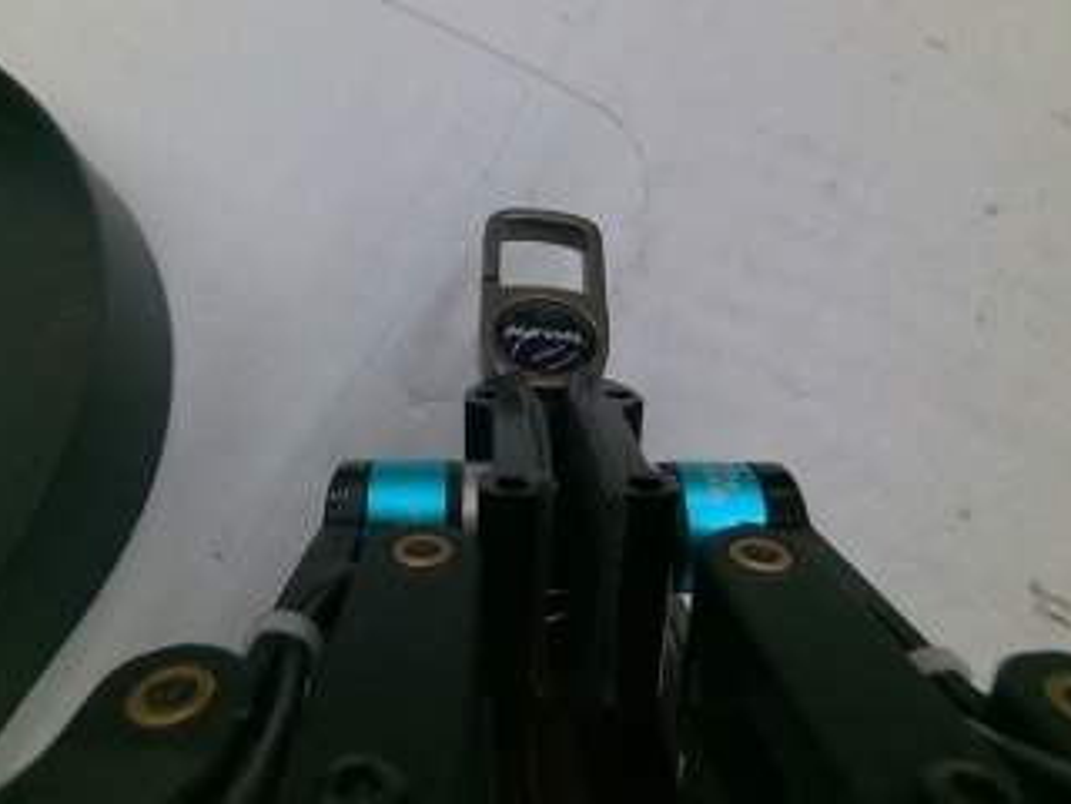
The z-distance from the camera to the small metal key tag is 0.118 m.
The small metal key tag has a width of 0.020 m.
